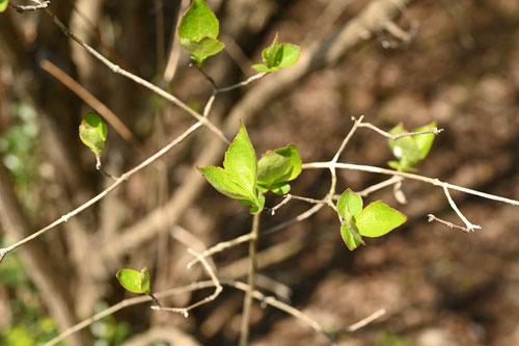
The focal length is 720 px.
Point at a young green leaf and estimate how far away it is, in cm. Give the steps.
Position in the image: (238, 173)
Endpoints: (241, 123), (251, 212)
Apparent size = sqrt((251 - 241)^2 + (212 - 123)^2) = 90 px
Actual size: about 3.4 cm
Depth = focal length * actual size / apparent size = 720 * 3.4 / 90 = 27.2 cm
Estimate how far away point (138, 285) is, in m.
0.30
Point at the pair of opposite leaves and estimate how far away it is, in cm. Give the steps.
Position in the image: (253, 171)
Endpoints: (206, 177), (300, 166)
Apparent size = sqrt((300 - 206)^2 + (177 - 166)^2) = 95 px
Actual size: about 3.6 cm
Depth = focal length * actual size / apparent size = 720 * 3.6 / 95 = 27.3 cm
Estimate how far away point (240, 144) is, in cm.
26.8
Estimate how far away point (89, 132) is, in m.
0.30
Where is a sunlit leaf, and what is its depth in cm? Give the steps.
Position in the image: (378, 219)
Endpoints: (355, 223), (405, 215)
Apparent size = sqrt((405 - 355)^2 + (223 - 215)^2) = 51 px
Actual size: about 1.9 cm
Depth = focal length * actual size / apparent size = 720 * 1.9 / 51 = 26.8 cm
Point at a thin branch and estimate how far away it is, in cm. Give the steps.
Position in the image: (138, 79)
Endpoints: (45, 10), (229, 141)
Apparent size = sqrt((229 - 45)^2 + (141 - 10)^2) = 226 px
Actual size: about 10.0 cm
Depth = focal length * actual size / apparent size = 720 * 10.0 / 226 = 31.9 cm
